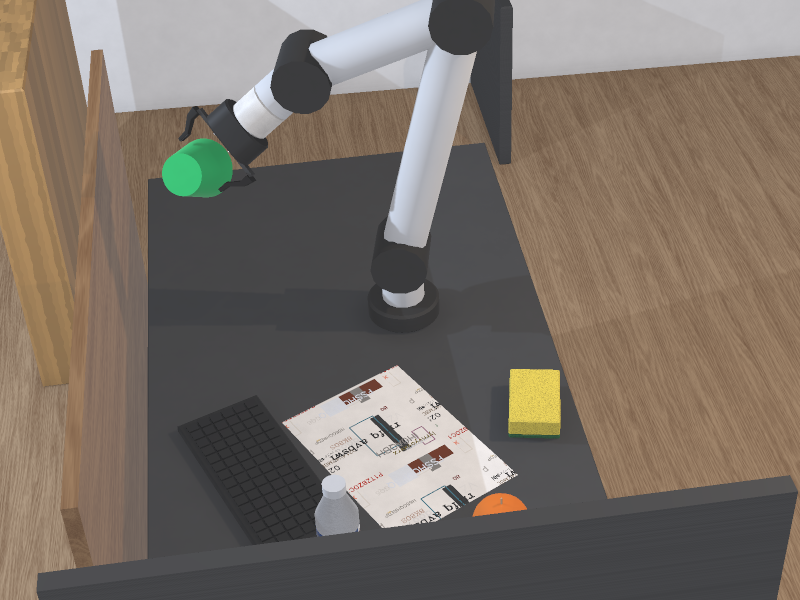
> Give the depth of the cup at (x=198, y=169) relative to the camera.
2.11 m
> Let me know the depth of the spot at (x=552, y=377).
2.11 m
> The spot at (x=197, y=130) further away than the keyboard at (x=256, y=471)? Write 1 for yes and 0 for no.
1
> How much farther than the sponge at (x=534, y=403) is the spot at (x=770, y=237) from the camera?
1.48 m
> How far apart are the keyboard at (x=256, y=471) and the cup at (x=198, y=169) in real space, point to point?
0.46 m
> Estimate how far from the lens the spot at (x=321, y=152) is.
3.93 m
